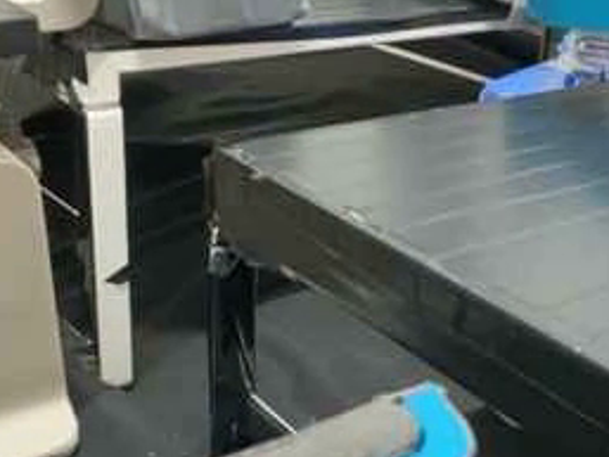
**Question:** From pixel (169, 31), how far is pixel (513, 358), in cm?
**Answer:** approximately 24.5 cm

**Question:** What's the distance from my viewpoint to pixel (513, 358), in cm?
**Answer:** approximately 21.8 cm

**Question:** How much distance lies between pixel (3, 126) and pixel (363, 351), point to point, in cm?
**Answer:** approximately 20.6 cm

**Question:** For the log: distance between pixel (276, 365) and pixel (245, 247), in cm?
**Answer:** approximately 20.3 cm

**Question:** Between pixel (3, 126) and pixel (276, 365), how much farther out is the latter, in cm?
**Answer:** approximately 7.9 cm

**Question:** Along the viewing direction, how far away is pixel (363, 351), in cm?
**Answer:** approximately 51.6 cm

**Question:** Which is the more distant of pixel (169, 31) and pixel (245, 247)?
**Answer:** pixel (169, 31)

**Question:** How far is pixel (579, 287) from me, looking through this camera, in cm?
**Answer:** approximately 23.1 cm

